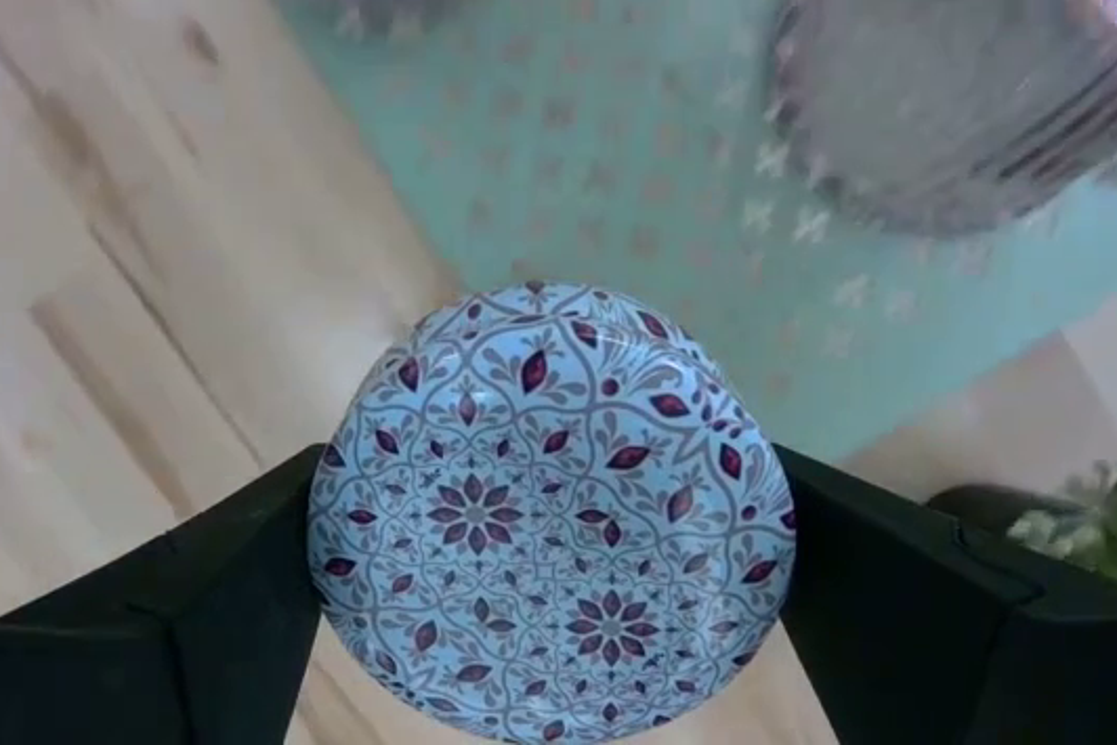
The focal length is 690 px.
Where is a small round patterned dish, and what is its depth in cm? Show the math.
Pixel: (551, 544)
Endpoints: (350, 652), (736, 394)
Size in pixels = √((736 − 350)² + (652 − 394)²) = 464 px
Real size ≈ 5.9 cm
Depth = focal length × real size ÷ size in pixels = 690 × 5.9 ÷ 464 = 8.8 cm
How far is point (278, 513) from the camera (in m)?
0.079
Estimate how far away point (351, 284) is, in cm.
28.0
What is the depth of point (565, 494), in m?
0.080
